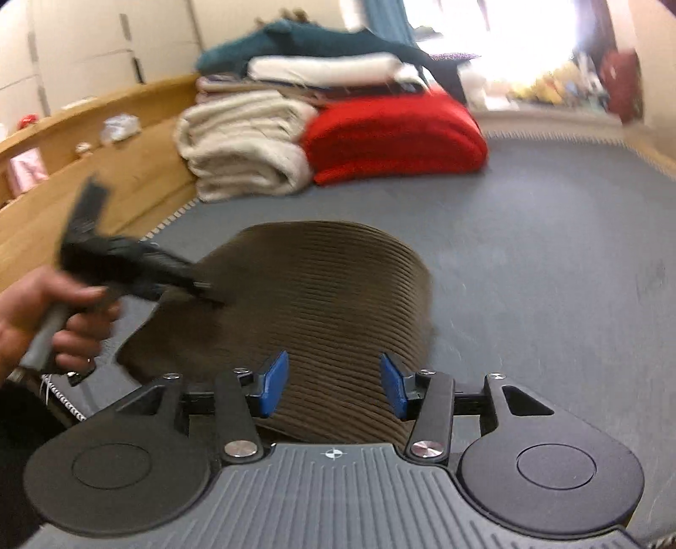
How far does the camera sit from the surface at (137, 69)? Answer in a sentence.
It's roughly 104.1 cm from the lens.
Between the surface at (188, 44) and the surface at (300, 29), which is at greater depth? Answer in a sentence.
The surface at (188, 44) is further away.
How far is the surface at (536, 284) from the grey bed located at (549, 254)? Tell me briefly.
Approximately 10.3 cm.
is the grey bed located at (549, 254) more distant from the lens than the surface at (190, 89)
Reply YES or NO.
NO.
